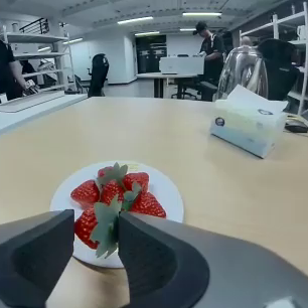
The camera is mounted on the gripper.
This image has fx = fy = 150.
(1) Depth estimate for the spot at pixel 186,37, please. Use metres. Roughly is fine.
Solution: 4.81
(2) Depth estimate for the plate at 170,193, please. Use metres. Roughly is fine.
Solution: 0.19
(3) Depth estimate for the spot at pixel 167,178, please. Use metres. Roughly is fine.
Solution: 0.21
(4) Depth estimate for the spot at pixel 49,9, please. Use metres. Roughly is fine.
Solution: 2.28
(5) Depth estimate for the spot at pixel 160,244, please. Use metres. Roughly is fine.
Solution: 0.07
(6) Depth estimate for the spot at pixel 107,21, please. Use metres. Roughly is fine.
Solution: 4.04
